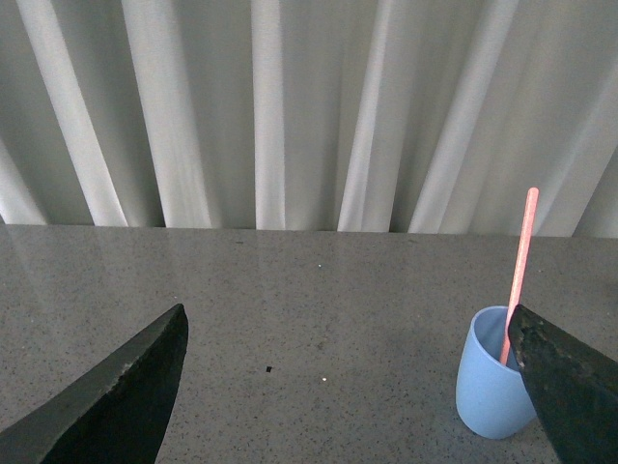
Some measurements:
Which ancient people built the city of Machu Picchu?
The Inca built Machu Picchu in the fifteenth century.

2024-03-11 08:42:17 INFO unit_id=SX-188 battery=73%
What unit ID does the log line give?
SX-188

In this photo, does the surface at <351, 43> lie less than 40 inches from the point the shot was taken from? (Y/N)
Y

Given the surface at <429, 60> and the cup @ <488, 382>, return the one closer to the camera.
cup @ <488, 382>

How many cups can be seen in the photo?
There is one cup.

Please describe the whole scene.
A light blue cup with a pink stick standing in it sits on a dark, speckled grey surface, near the right finger of a gripper. Two dark gripper fingers reach in from the lower corners. A pale grey curtain with tall folds hangs across the background.

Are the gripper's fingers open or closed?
The gripper is open, with its two fingers spread wide apart.

